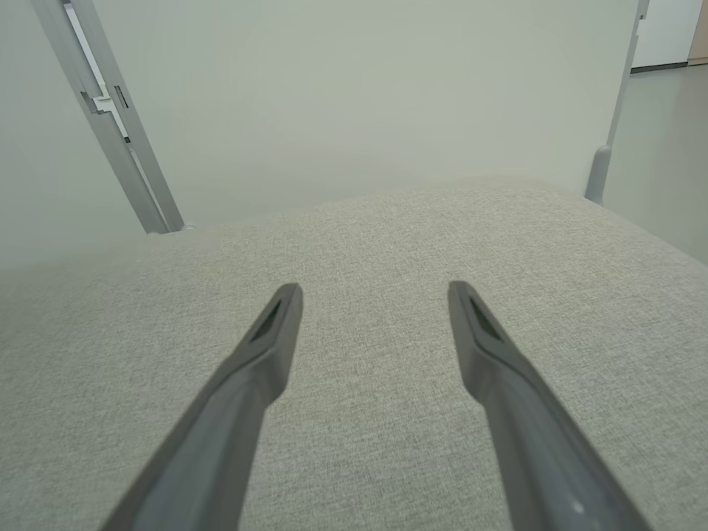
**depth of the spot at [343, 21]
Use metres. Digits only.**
0.599

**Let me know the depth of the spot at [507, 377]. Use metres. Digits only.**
0.075

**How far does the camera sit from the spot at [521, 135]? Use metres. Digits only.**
0.767

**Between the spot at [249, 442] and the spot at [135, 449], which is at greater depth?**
spot at [135, 449]

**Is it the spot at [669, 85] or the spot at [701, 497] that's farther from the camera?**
spot at [669, 85]

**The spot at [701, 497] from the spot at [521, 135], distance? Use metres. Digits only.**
0.760

